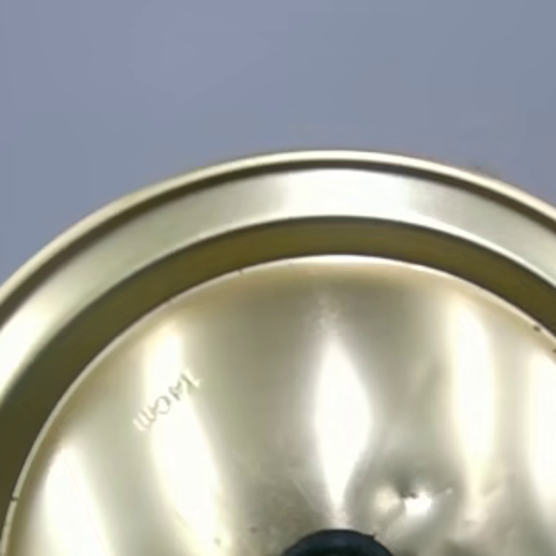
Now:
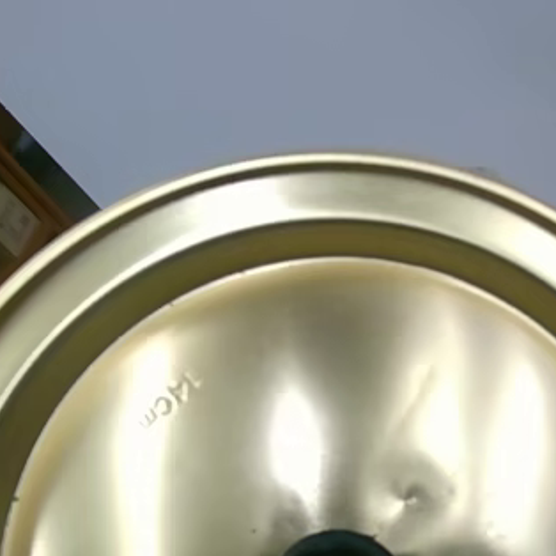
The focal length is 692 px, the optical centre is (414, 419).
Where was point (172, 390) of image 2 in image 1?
moved
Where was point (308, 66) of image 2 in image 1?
out of view
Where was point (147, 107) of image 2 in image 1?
out of view
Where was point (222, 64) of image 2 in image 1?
out of view
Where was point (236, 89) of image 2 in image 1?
out of view
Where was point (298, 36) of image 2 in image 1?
out of view
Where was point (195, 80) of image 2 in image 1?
out of view
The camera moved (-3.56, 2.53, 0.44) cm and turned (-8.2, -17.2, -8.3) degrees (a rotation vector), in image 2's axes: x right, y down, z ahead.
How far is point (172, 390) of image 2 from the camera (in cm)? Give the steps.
Same point in image 1: it moved, so can't triangulate
Depth by eye ~ 14.0 cm
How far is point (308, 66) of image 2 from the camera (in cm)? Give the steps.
Same point in image 1: out of view, so can't triangulate
Depth by eye ~ 38.5 cm
